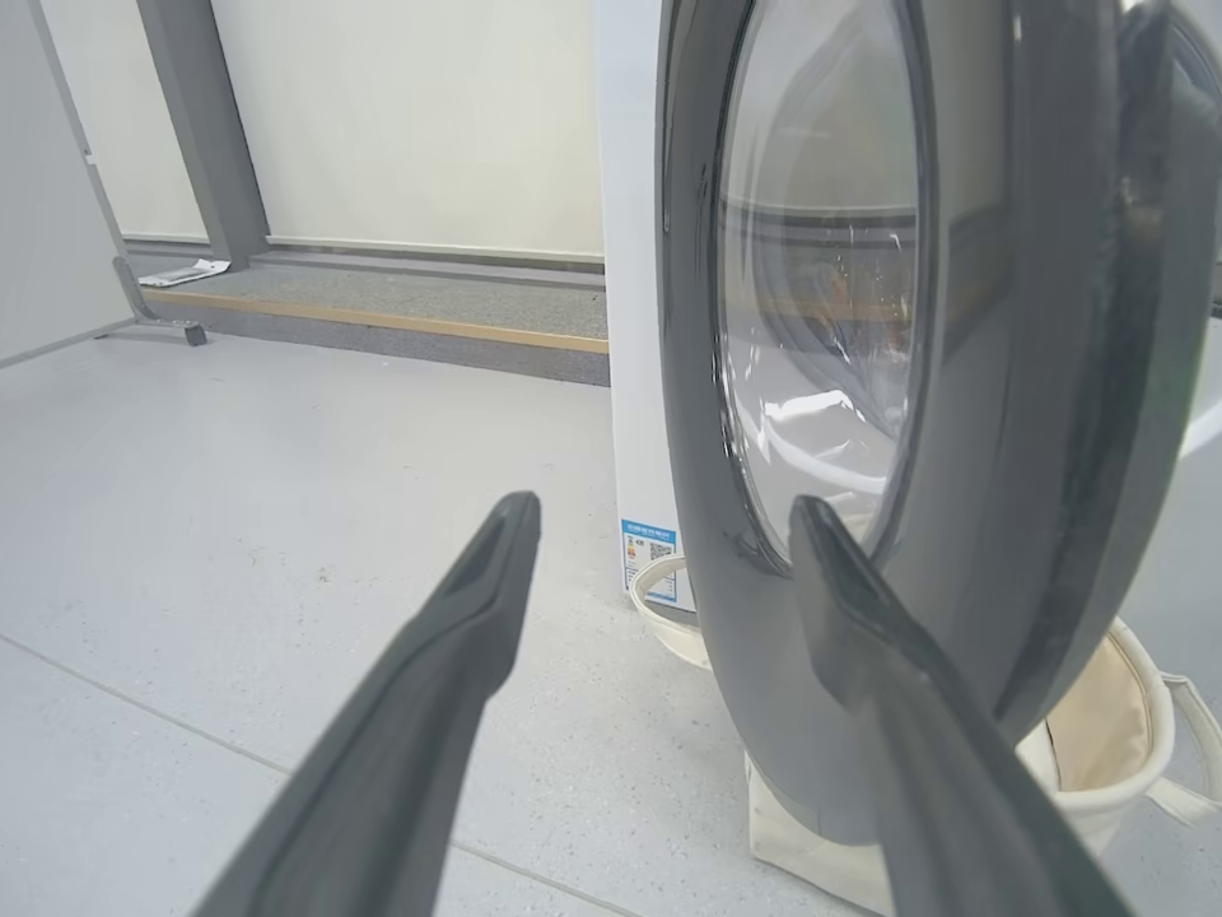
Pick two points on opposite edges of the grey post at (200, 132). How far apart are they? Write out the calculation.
Actual size ~ 18.1 cm
Endpoints: (177, 139), (239, 122)
Size in pixels = sqrt((239 - 177)**2 + (139 - 122)**2) = 64 px
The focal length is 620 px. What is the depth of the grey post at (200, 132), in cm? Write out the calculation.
Depth = focal length * actual size / size in pixels = 620 * 18.1 / 64 = 175.3 cm
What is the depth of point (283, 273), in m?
1.968
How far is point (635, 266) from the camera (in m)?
0.548
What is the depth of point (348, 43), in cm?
163.3
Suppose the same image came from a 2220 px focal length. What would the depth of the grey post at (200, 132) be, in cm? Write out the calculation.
Depth = focal length * actual size / size in pixels = 2220 * 18.1 / 64 = 627.8 cm
